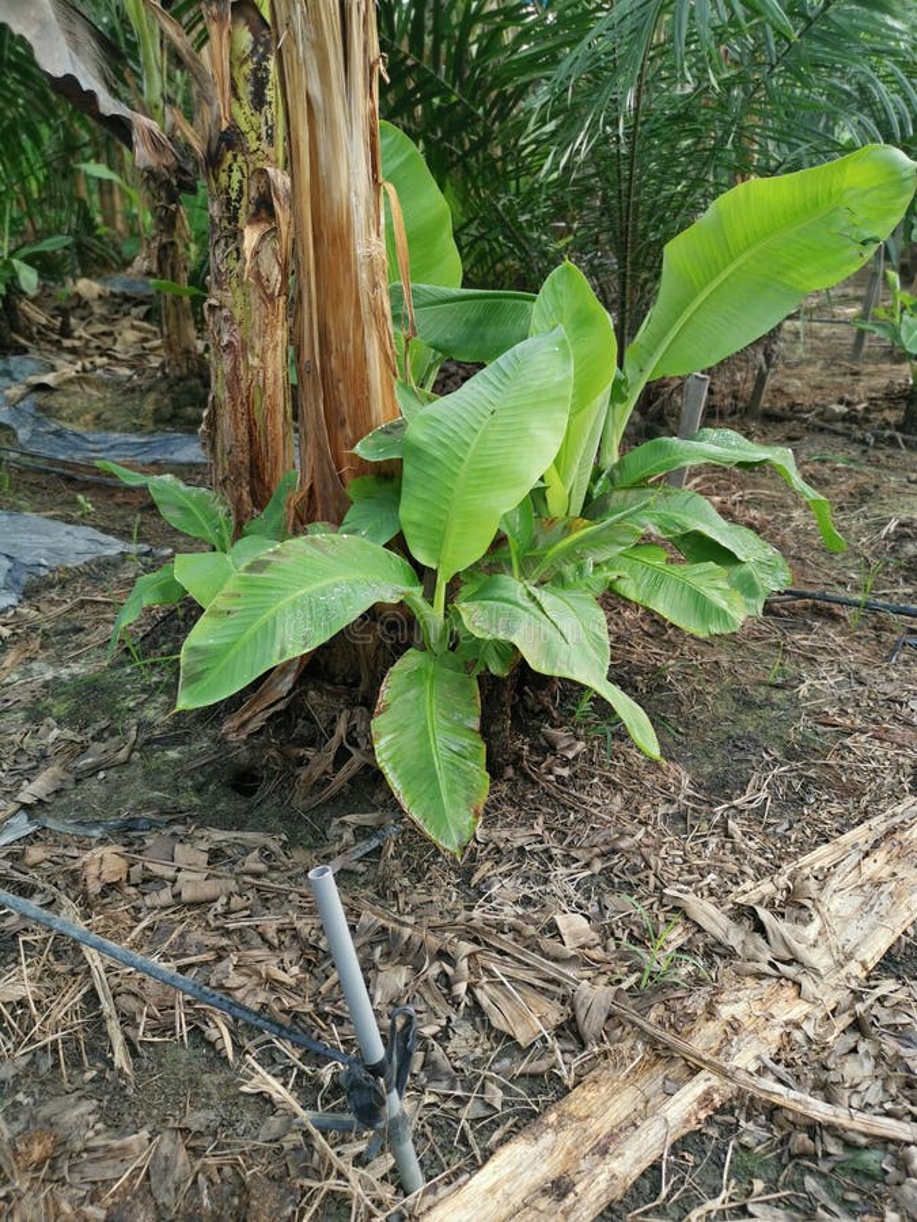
Input: With the gripper opened to 0.05 m, will the grey pvc pipe near (363, 1017) fit between the fingers?
Output: yes
